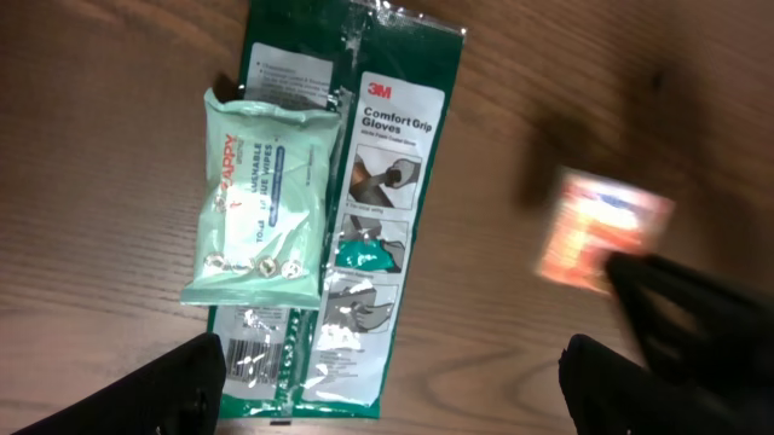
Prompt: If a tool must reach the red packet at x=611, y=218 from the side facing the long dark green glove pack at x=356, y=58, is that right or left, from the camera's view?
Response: Left.

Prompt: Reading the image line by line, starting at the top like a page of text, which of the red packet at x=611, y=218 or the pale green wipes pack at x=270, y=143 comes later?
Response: The red packet.

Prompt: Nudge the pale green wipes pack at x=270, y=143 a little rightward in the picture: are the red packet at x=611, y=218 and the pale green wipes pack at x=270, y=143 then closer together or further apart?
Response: Closer together.

